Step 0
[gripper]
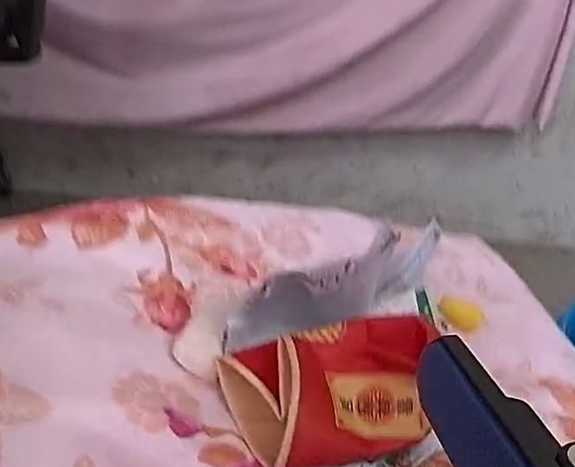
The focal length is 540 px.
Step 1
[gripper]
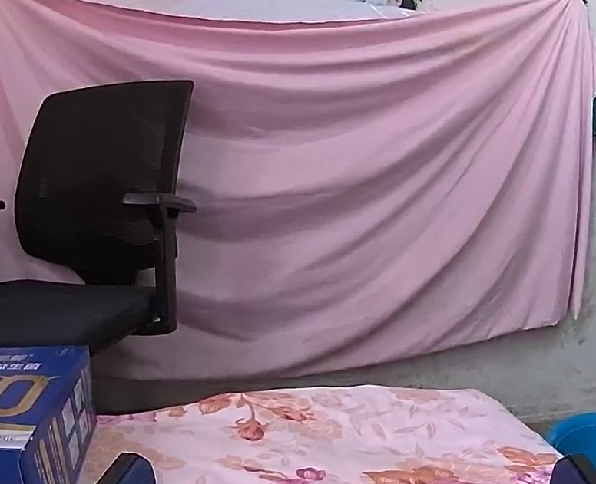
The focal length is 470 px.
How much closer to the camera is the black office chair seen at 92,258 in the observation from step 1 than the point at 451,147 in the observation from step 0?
29.1 cm
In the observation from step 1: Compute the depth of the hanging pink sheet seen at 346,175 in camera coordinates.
about 119.3 cm
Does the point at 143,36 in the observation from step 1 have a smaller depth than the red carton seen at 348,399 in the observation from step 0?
no
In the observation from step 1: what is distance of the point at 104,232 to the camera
about 101.5 cm
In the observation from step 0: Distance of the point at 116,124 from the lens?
about 99.7 cm
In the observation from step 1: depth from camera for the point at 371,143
about 120.8 cm
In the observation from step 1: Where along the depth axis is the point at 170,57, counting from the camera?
about 110.0 cm
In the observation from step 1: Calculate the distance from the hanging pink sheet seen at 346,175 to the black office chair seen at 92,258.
about 65.5 cm
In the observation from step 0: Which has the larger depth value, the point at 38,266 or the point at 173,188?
the point at 173,188
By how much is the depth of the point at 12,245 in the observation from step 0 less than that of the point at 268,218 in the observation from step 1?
92.5 cm
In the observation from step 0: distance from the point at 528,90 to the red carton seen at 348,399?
about 122.2 cm
